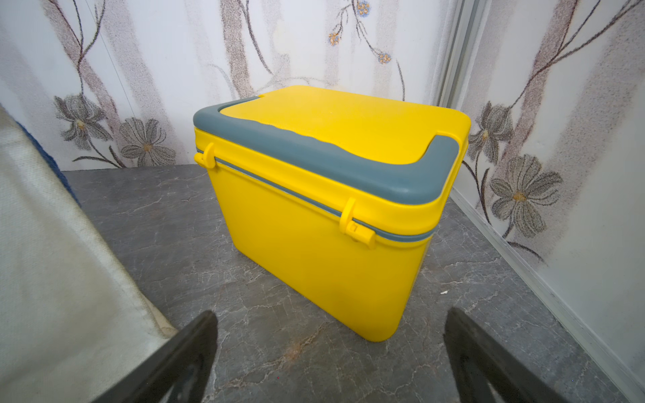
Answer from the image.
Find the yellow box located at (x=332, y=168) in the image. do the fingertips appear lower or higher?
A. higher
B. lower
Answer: B. lower
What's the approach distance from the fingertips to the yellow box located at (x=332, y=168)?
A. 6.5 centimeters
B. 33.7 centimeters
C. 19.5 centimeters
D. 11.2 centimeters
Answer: A. 6.5 centimeters
